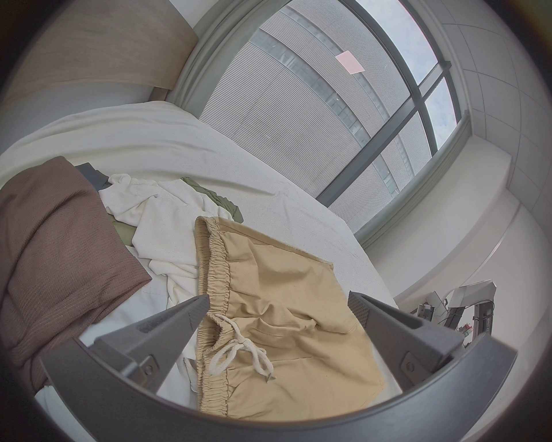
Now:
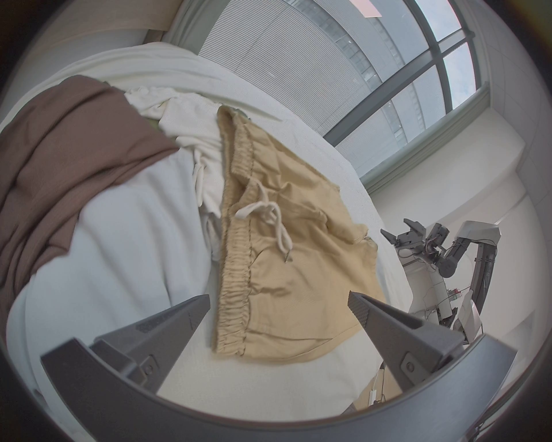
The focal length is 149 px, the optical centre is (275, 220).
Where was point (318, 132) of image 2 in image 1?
[313, 193]
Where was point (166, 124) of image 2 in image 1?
[140, 242]
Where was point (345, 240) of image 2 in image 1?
[338, 333]
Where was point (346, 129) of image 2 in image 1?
[338, 189]
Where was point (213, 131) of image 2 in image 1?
[189, 251]
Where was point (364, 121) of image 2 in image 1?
[355, 180]
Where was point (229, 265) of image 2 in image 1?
[206, 403]
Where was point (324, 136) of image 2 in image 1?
[318, 197]
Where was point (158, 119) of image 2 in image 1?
[134, 227]
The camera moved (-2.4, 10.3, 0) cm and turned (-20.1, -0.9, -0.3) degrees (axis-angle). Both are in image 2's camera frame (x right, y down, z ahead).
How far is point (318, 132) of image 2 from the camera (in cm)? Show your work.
In image 1: (313, 193)
Lens distortion: too large to triangulate
Depth ≈ 133.4 cm
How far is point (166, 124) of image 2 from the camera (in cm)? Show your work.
In image 1: (140, 242)
Lens distortion: too large to triangulate
Depth ≈ 14.8 cm
